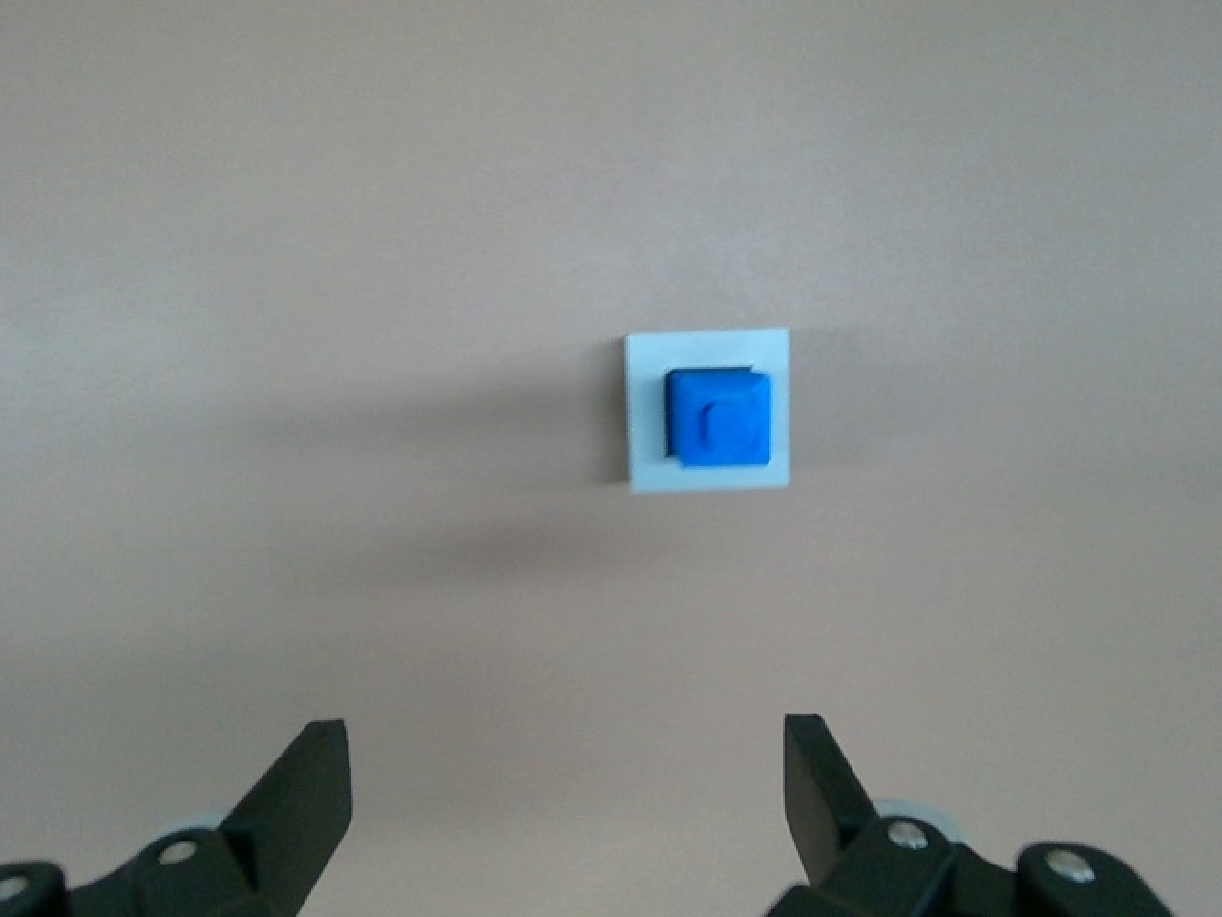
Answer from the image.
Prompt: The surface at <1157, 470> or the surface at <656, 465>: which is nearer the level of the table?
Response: the surface at <1157, 470>

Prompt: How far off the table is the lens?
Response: 50 cm

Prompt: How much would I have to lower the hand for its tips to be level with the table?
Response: 36 cm

